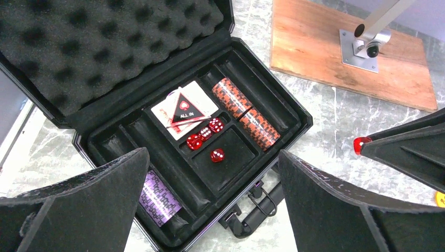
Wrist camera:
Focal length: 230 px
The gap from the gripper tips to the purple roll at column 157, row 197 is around 7.4 inches.
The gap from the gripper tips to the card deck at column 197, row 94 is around 9.8 inches.
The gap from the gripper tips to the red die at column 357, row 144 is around 7.6 inches.
